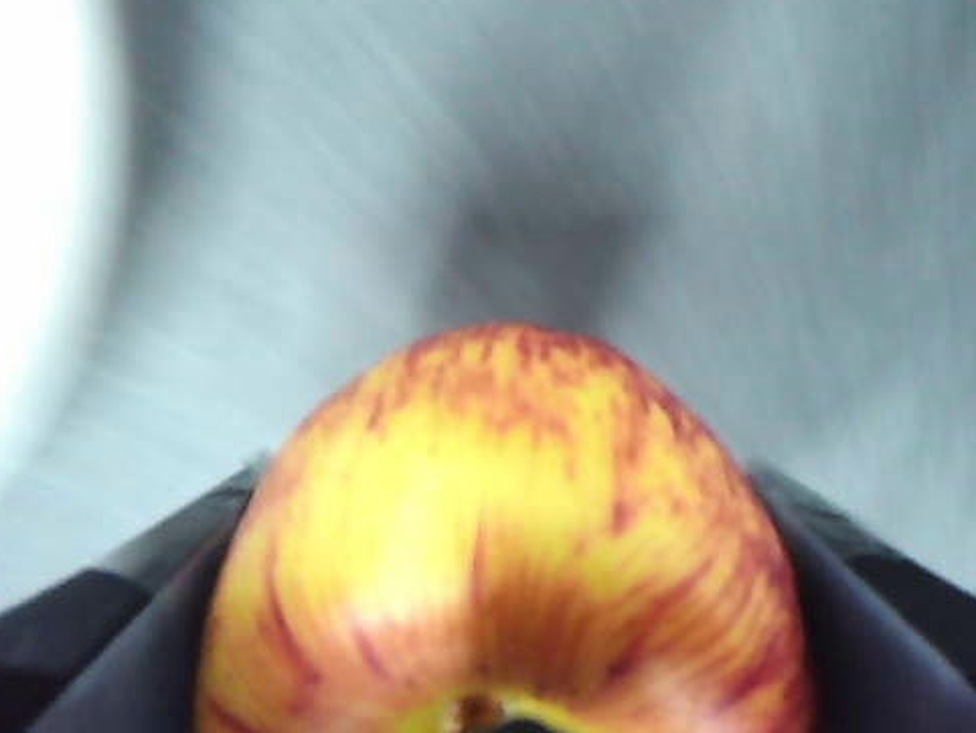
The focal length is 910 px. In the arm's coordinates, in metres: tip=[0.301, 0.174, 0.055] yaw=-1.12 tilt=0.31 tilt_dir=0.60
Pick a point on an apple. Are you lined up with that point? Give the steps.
Apple: at (503, 588)
Where the gripper would land: (507, 485)
Gap right in the image ≈ 0.002 m
Gap up in the image ≈ 0.005 m (measured parallel to the ground, though from here the point appears below the landing spot)
Image right, in the arm's axes = (cos(yaw), sin(yaw)) = (cos(-1.12), sin(-1.12)) = (0.436, -0.900)
Image up, in the arm's axes = (-sin(yaw), cos(yaw)) = (0.900, 0.436)
Move = gap right × image right + gap up × image up = 0.002 × (0.436, -0.900) + 0.005 × (0.900, 0.436) = (0.005, 0.000) m
Target = tip + move = (0.301, 0.174) + (0.005, 0.000) = (0.306, 0.174) m
Length of the move = √(0.005² + 0.000²) = 0.005 m
Lined up (within 0.02 m)? 0.005 < 0.02, so yes
